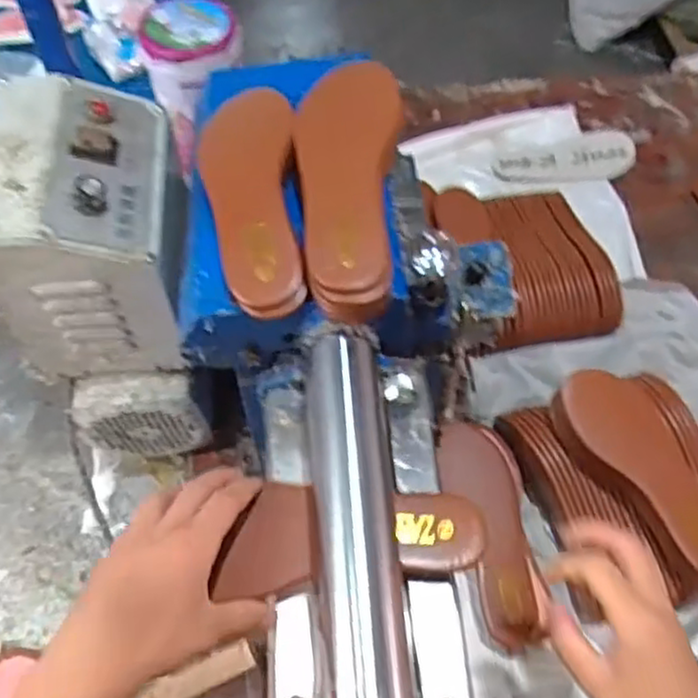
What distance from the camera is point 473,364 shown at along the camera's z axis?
32.81 inches

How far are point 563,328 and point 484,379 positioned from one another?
116mm

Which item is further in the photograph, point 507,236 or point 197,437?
point 507,236

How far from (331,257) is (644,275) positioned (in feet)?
2.079

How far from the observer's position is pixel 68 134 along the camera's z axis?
0.578 metres

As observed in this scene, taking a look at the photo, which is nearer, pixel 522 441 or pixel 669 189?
pixel 522 441

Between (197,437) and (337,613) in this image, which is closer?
(337,613)

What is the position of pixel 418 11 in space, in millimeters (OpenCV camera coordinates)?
(249, -1211, 2539)

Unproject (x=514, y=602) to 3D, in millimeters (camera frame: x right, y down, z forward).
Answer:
(160, 245, 685)

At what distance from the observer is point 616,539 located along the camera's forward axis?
0.483 metres

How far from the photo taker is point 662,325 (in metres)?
0.881

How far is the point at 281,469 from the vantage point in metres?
0.545

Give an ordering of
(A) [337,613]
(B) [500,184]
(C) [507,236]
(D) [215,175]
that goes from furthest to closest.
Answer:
(B) [500,184] → (C) [507,236] → (D) [215,175] → (A) [337,613]

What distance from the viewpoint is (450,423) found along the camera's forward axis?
0.776 metres

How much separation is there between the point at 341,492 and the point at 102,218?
0.956 ft

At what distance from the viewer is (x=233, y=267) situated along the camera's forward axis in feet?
1.711

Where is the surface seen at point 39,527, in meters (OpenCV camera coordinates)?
(-0.342, 0.197, 0.783)

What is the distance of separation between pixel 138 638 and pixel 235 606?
0.063 m

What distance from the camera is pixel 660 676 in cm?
42.7

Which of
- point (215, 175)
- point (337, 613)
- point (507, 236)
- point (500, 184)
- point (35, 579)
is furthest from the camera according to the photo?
point (500, 184)

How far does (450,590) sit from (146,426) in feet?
1.239

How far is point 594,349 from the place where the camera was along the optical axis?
2.850 ft

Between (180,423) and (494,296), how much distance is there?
0.347 meters
